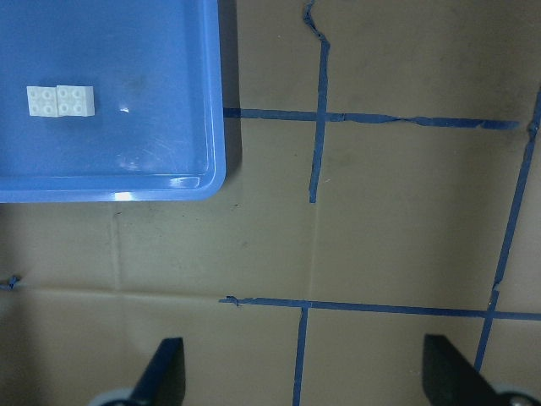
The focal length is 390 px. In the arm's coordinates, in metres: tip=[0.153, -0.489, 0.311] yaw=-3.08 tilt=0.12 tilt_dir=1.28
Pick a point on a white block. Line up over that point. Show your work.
White block: at (42, 97)
Where the gripper would land: (293, 191)
Offset right in the picture ≈ -0.275 m
Offset up in the picture ≈ 0.115 m
Picture right, in the arm's axes = (cos(yaw), sin(yaw)) = (cos(-3.08), sin(-3.08)) = (-0.998, -0.062)
Picture up, in the arm's axes = (-sin(yaw), cos(yaw)) = (0.062, -0.998)
Move = offset right * picture right + offset up * picture up = -0.275 * (-0.998, -0.062) + 0.115 * (0.062, -0.998) = (0.282, -0.098) m
Goal = tip + move = (0.153, -0.489) + (0.282, -0.098) = (0.435, -0.587) m
Distance to move = sqrt(0.282^2 + (-0.098)^2) = 0.299 m
Lined up before the move (within 0.02 m)? 0.299 >= 0.02, so no
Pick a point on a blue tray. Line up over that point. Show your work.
Blue tray: at (150, 144)
Where the gripper would land: (293, 191)
Offset right in the picture ≈ -0.168 m
Offset up in the picture ≈ 0.060 m
Picture right, in the arm's axes = (cos(yaw), sin(yaw)) = (cos(-3.08), sin(-3.08)) = (-0.998, -0.062)
Picture up, in the arm's axes = (-sin(yaw), cos(yaw)) = (0.062, -0.998)
Move = offset right * picture right + offset up * picture up = -0.168 * (-0.998, -0.062) + 0.060 * (0.062, -0.998) = (0.171, -0.049) m
Goal = tip + move = (0.153, -0.489) + (0.171, -0.049) = (0.324, -0.538) m
Distance to move = sqrt(0.171^2 + (-0.049)^2) = 0.178 m
Lined up before the move (within 0.02 m)? 0.178 >= 0.02, so no
